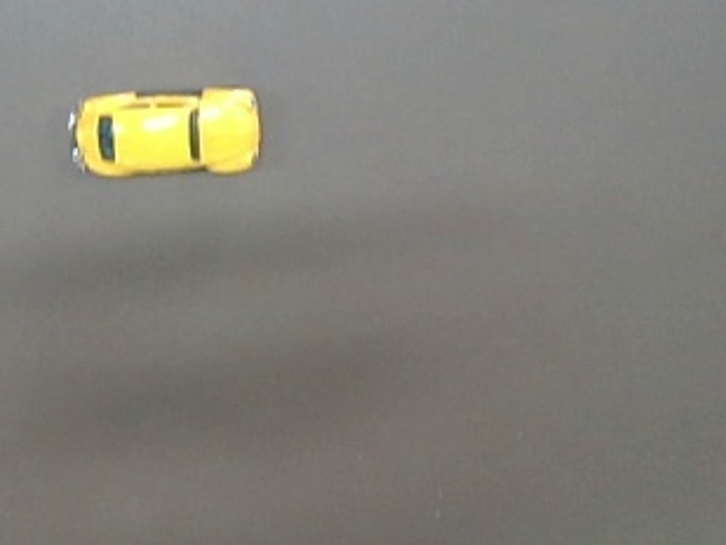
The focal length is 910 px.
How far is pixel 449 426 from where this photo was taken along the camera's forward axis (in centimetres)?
59.5

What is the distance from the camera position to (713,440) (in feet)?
2.04

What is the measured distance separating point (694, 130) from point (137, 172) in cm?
32.6

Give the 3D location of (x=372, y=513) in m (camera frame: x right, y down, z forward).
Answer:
(0.005, 0.158, 0.601)

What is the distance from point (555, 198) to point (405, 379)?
143 mm

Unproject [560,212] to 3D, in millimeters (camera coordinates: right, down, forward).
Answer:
(116, -36, 570)

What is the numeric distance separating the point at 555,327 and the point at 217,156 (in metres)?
0.24

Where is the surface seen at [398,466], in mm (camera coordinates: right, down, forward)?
(21, 125, 597)

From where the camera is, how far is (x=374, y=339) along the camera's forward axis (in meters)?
0.57

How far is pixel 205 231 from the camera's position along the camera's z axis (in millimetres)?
541

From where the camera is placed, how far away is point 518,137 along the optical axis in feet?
1.82

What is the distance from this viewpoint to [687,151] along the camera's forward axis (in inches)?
22.47

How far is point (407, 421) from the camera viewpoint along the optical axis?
0.59 metres

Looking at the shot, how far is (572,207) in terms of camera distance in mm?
570

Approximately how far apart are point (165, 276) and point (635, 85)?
11.69 inches

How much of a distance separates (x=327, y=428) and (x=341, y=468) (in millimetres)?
29

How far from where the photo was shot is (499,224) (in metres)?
0.57

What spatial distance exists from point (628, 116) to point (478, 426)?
8.25 inches
